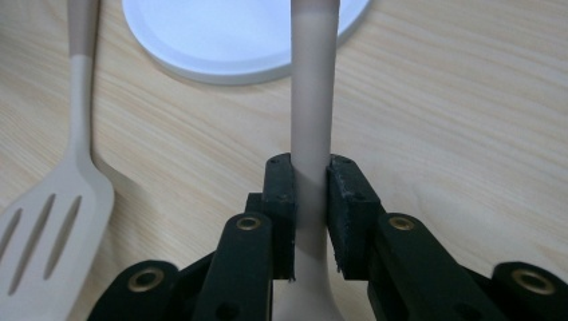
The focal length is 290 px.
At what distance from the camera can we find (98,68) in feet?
0.76

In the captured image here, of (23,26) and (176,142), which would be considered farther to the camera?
(23,26)

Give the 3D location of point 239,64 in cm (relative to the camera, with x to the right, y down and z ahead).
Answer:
(-3.1, -6.6, 20.3)

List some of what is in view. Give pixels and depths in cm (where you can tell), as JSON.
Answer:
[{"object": "brown wooden-look handle", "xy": [311, 86]}, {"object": "utensil stand", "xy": [201, 46], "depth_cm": 21.3}]

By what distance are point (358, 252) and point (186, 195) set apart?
0.458ft

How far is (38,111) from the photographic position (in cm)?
22.5

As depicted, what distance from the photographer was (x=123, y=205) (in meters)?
0.19

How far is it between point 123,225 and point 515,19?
0.30m

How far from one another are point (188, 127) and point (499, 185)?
199 mm

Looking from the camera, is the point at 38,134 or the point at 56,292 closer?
the point at 56,292

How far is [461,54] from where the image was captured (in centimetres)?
19.7

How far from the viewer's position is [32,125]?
0.22 meters

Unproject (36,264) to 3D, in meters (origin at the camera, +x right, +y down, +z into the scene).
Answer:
(-0.130, 0.055, 0.153)

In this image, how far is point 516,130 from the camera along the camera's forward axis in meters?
0.18

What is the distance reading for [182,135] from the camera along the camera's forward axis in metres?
0.20

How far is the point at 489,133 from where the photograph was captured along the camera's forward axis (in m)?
0.18

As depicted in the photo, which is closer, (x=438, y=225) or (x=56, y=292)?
(x=56, y=292)

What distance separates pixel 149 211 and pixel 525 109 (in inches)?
9.72
